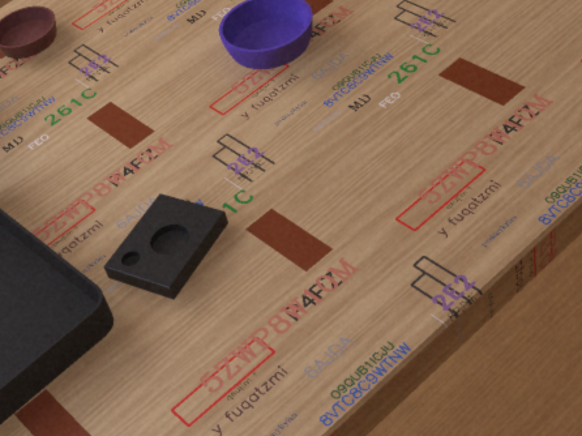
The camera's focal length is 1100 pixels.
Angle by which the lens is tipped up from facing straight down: 45°
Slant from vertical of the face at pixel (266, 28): 90°
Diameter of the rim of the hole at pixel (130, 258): 1.2 cm
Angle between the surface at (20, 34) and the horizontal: 0°
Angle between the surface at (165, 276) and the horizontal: 0°
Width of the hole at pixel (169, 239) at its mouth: 2.4 cm
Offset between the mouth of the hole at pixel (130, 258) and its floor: 0.4 cm
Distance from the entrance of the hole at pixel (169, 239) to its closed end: 0.5 cm
